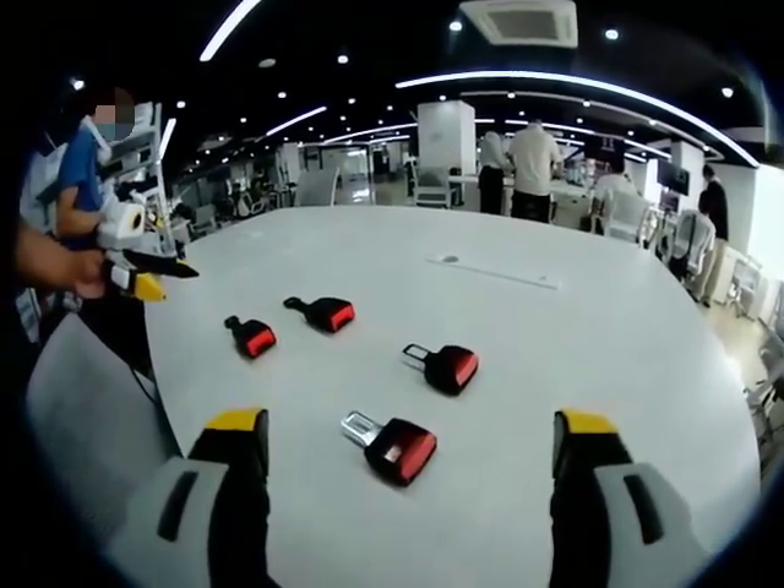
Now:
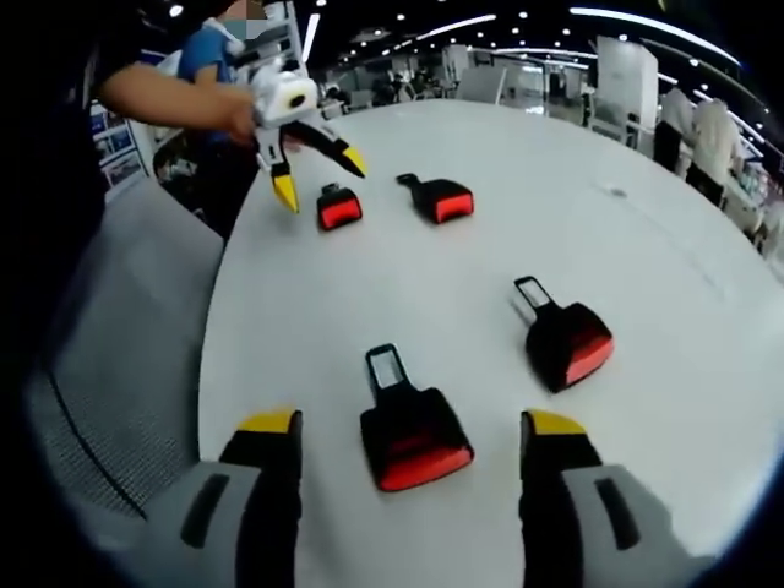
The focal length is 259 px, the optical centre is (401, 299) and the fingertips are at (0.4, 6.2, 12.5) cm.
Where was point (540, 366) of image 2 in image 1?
[440, 386]
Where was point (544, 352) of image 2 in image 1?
[439, 378]
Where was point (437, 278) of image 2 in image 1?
[352, 366]
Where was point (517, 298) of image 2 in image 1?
[408, 359]
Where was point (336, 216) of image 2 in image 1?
[258, 344]
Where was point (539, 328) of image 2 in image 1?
[430, 368]
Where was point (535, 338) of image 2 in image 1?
[430, 374]
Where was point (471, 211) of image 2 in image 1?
[353, 315]
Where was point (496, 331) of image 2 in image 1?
[404, 381]
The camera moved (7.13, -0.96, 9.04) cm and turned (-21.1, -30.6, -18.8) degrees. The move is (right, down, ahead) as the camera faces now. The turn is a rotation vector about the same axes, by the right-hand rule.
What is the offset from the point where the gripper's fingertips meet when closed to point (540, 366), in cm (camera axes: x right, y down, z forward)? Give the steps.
In image 1: (440, 386)
Lens distortion: too large to triangulate
Depth by eye ~ 14.3 cm
Right of the camera ~ 8.8 cm
Down from the camera ~ 4.3 cm
Offset = (right, down, depth) - fingertips = (8.8, 4.3, 14.3) - (0.4, 6.2, 12.5) = (8.4, -1.9, 1.8) cm
Would the fingertips close on that exact spot? no
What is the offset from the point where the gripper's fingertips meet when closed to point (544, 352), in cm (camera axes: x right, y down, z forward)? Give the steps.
In image 1: (439, 378)
Lens distortion: too large to triangulate
Depth by eye ~ 13.6 cm
Right of the camera ~ 8.5 cm
Down from the camera ~ 3.2 cm
Offset = (right, down, depth) - fingertips = (8.5, 3.2, 13.6) - (0.4, 6.2, 12.5) = (8.1, -3.0, 1.1) cm
Would the fingertips close on that exact spot? no
